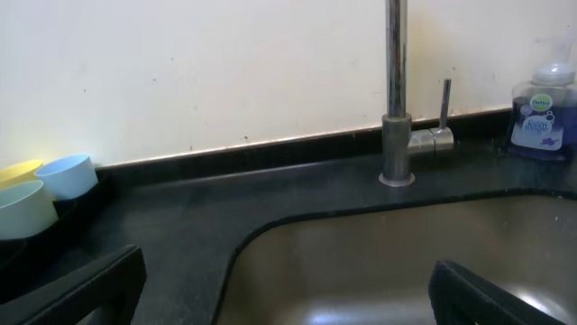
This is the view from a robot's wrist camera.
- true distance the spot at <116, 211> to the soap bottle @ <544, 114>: 651 millimeters
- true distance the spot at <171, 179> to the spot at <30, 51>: 290 millimeters
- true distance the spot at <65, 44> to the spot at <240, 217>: 382 millimeters
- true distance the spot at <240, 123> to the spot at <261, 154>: 65 millimeters
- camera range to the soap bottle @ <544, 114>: 398 millimeters
